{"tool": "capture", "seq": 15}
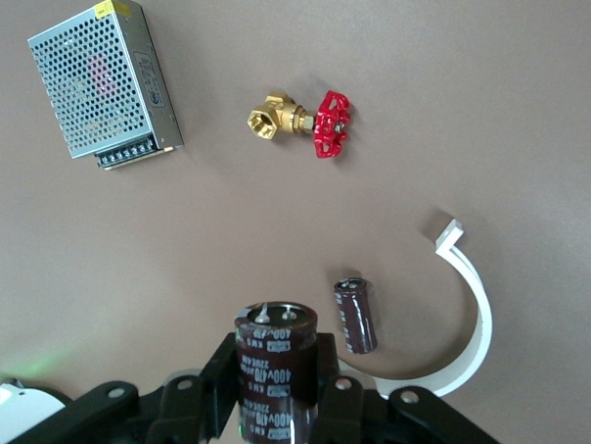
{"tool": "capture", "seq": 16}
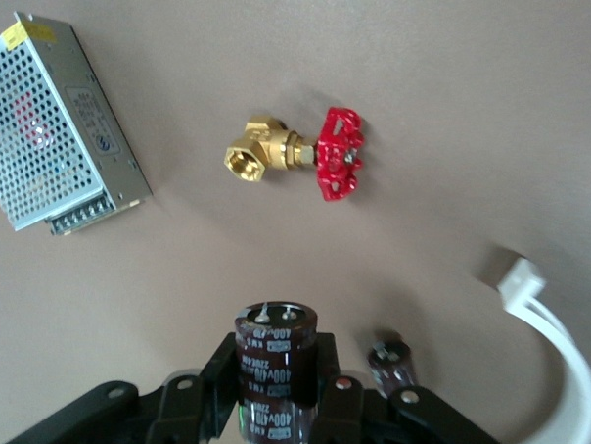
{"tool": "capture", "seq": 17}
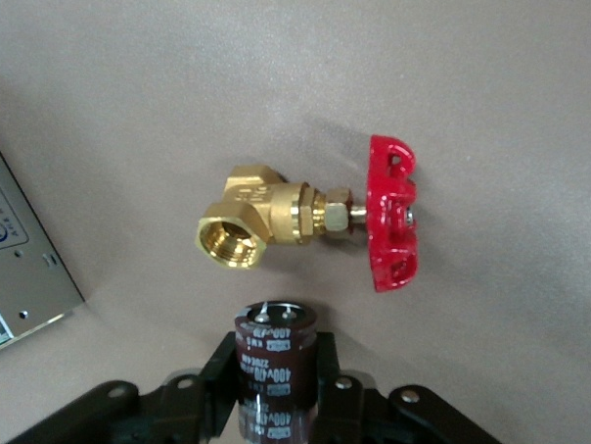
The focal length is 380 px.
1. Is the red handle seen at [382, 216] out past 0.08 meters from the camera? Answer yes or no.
yes
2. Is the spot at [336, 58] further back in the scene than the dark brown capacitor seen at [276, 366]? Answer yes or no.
yes
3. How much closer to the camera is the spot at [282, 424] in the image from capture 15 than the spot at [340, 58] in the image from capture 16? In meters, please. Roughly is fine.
0.09 meters
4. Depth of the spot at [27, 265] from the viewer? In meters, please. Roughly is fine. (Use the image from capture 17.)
0.17 meters
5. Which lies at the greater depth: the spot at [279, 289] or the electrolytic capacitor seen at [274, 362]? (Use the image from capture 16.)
the spot at [279, 289]
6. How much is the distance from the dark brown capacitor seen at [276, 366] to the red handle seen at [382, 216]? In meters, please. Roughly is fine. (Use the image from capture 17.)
0.06 meters
